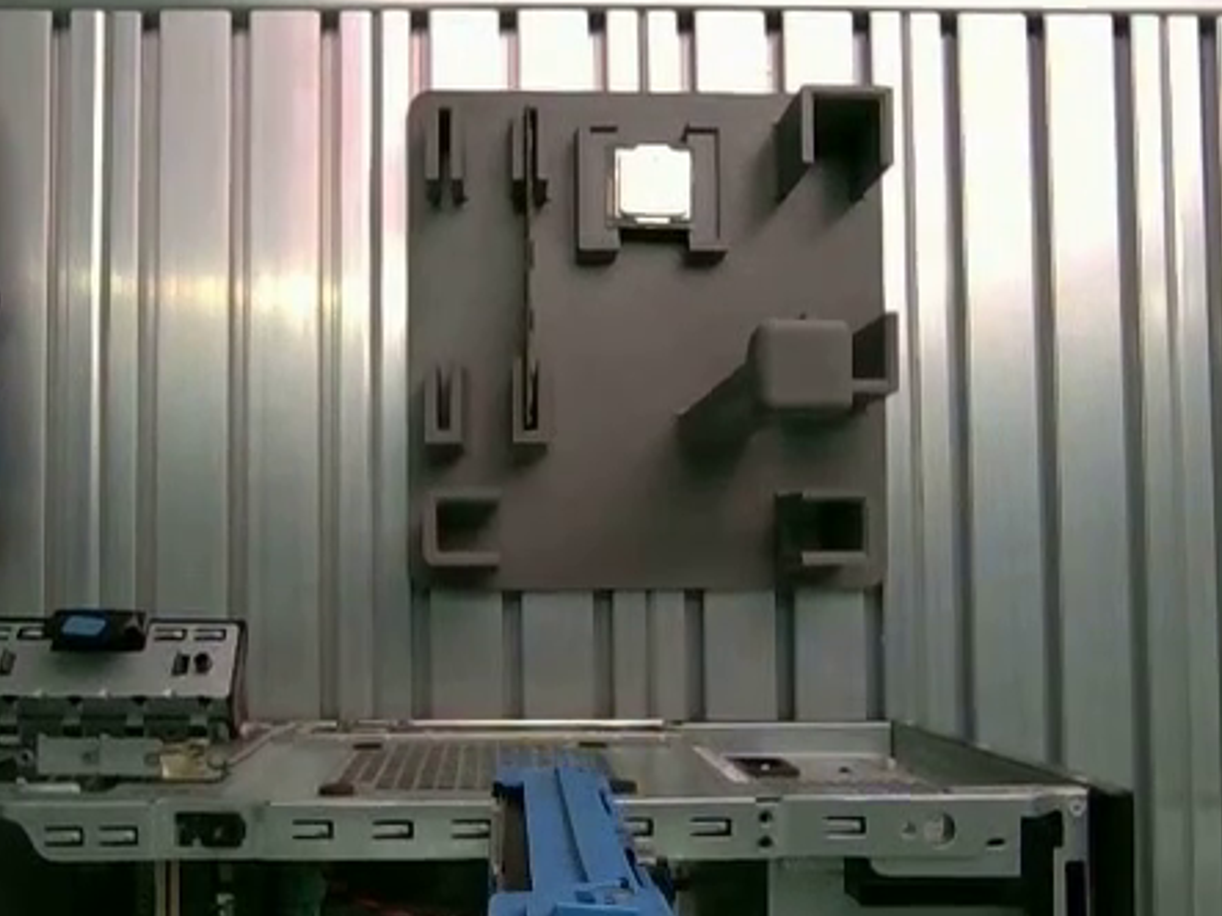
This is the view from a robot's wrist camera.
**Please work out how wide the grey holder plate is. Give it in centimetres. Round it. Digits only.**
20

